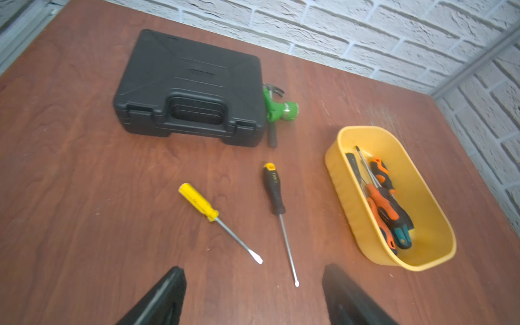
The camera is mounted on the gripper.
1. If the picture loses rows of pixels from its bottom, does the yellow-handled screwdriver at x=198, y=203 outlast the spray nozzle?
No
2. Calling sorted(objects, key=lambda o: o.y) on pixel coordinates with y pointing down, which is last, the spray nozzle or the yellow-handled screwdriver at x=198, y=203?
The yellow-handled screwdriver
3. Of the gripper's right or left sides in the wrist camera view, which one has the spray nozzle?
Right
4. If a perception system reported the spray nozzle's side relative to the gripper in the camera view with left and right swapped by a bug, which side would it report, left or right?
Left
